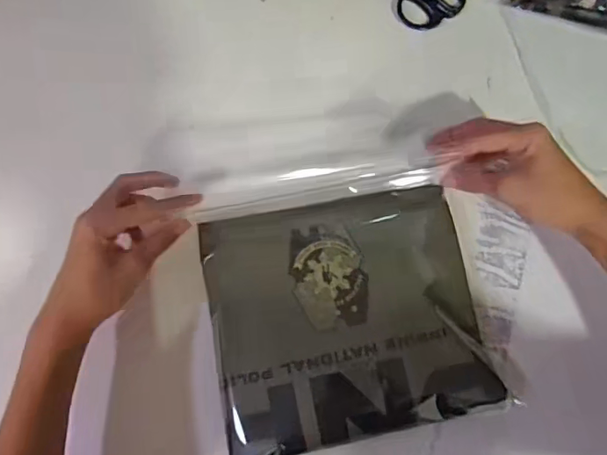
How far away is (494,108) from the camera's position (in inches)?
20.23

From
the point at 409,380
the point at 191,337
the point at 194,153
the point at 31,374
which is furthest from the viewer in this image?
the point at 194,153

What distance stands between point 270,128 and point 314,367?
25.6 cm

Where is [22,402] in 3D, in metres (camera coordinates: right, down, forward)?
(-0.189, 0.117, 0.348)

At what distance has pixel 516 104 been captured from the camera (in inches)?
20.16

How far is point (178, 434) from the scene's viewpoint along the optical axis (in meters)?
0.436

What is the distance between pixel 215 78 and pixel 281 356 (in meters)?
0.306

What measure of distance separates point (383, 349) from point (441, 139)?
0.630 feet

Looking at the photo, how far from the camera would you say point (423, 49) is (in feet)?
1.766

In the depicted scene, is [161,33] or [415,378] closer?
[415,378]

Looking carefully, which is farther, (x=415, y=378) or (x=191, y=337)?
(x=191, y=337)

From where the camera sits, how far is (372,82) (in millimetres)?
539

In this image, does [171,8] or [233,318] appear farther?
[171,8]

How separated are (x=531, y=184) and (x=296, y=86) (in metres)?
0.267

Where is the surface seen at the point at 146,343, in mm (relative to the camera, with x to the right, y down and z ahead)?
(-140, 102, 456)

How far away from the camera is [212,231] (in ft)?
1.509

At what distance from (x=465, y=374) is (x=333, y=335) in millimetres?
108

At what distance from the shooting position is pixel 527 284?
463mm

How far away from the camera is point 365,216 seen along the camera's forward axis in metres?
0.454

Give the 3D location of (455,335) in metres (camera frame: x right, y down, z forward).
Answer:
(0.124, 0.087, 0.420)

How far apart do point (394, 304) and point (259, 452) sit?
0.158 meters

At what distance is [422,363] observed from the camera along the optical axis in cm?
41.1

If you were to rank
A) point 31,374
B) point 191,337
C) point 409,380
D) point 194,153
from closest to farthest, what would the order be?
1. point 31,374
2. point 409,380
3. point 191,337
4. point 194,153
